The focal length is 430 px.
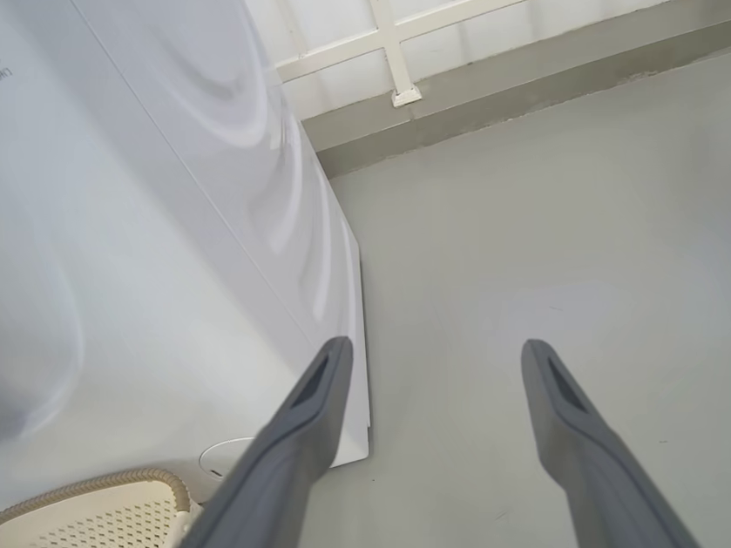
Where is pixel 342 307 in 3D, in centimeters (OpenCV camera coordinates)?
(-2.7, 4.0, 53.7)

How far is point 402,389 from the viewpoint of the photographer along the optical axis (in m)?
0.520

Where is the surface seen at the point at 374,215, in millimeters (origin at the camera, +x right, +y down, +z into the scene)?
(19, -115, 835)

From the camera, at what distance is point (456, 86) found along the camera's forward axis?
984 mm

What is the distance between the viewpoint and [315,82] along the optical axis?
100.7 cm

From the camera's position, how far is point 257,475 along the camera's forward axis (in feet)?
0.220

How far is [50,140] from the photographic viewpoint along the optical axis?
0.229 metres

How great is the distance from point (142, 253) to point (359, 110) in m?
0.863

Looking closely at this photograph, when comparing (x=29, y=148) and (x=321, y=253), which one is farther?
(x=321, y=253)

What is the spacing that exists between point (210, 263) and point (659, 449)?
1.329 feet

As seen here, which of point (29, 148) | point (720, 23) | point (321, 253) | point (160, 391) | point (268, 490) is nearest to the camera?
point (268, 490)

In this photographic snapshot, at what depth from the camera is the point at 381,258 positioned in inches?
28.68

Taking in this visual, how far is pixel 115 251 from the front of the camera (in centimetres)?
27.3

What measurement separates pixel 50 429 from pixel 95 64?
1.021 ft

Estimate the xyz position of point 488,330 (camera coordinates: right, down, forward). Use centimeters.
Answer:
(15.7, 7.2, 53.0)

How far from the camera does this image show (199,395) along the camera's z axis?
367mm

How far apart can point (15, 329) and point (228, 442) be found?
0.190m

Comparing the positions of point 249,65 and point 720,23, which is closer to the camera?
point 249,65

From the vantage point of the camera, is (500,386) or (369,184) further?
(369,184)

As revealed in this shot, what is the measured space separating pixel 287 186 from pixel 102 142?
0.817 ft

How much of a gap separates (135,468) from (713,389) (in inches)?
22.25

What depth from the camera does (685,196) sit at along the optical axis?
0.556 meters

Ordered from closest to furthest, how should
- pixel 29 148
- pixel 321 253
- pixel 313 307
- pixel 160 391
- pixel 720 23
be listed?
pixel 29 148, pixel 160 391, pixel 313 307, pixel 321 253, pixel 720 23
